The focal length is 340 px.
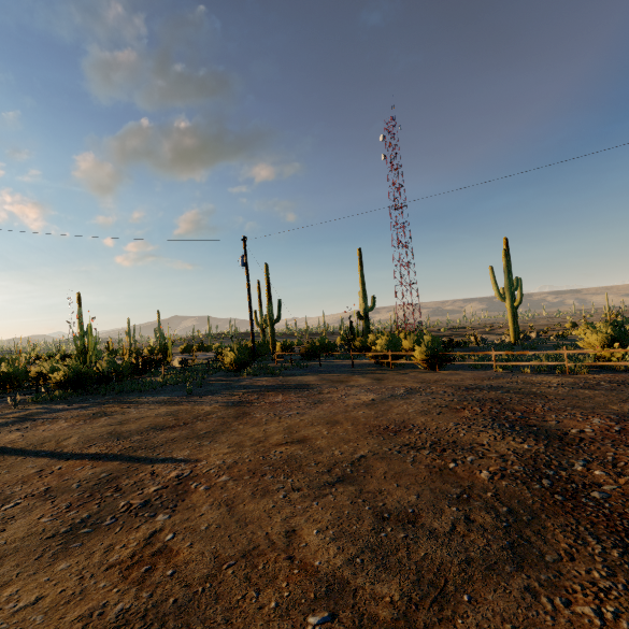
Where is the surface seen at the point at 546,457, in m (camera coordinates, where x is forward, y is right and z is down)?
(4.56, 3.06, 1.91)

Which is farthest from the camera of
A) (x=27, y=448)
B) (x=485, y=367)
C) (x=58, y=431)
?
(x=485, y=367)

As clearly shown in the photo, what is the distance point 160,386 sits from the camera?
1561 cm

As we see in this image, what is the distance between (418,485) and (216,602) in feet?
8.32

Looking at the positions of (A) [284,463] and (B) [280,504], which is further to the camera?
(A) [284,463]

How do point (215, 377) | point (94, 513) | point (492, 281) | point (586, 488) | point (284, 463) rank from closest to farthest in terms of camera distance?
1. point (586, 488)
2. point (94, 513)
3. point (284, 463)
4. point (215, 377)
5. point (492, 281)

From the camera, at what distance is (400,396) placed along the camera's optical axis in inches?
382

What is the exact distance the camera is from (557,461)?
443 cm

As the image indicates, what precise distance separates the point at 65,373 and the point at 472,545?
1710 cm

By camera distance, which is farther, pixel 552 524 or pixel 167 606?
pixel 552 524

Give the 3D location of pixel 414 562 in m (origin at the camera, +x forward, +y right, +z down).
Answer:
(2.73, 0.80, 2.01)

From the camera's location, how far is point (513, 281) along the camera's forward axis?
32505 mm

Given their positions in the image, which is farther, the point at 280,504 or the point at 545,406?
the point at 545,406

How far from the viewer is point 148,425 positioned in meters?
8.56

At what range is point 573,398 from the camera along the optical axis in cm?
791

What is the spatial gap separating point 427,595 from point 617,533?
1889 mm

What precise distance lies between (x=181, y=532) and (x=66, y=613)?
1.11 meters

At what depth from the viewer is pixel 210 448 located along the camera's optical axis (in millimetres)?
6161

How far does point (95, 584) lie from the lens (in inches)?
109

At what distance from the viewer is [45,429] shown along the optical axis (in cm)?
883

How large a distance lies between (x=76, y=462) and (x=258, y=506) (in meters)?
4.26

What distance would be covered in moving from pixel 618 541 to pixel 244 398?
10.0m

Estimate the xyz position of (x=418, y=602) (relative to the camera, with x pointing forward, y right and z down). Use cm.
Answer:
(235, 72, 201)
